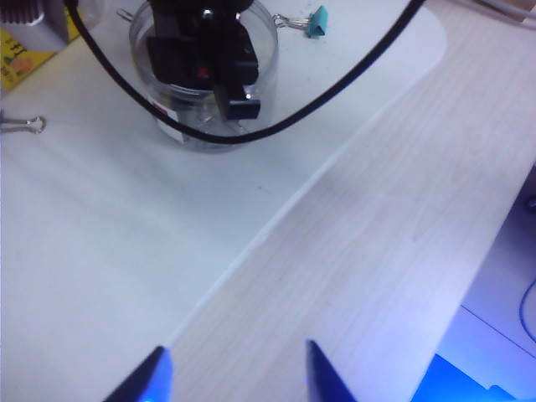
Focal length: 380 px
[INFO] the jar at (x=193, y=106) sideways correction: Left 0.05m.
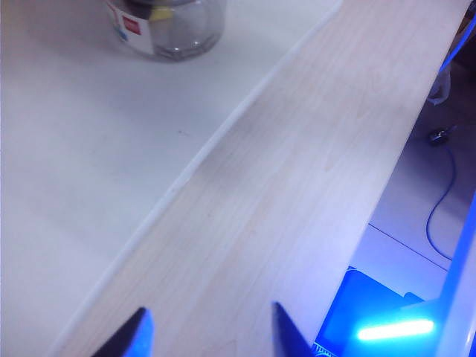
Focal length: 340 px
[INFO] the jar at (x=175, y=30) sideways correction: Left 0.05m.
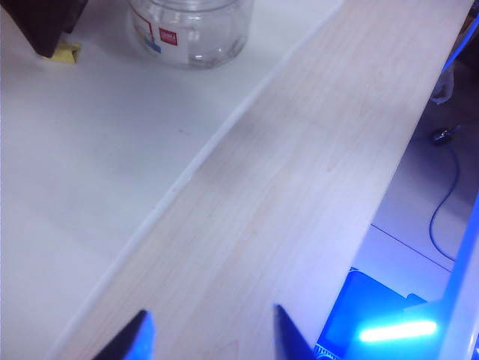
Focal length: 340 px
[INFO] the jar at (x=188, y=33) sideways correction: Left 0.04m.
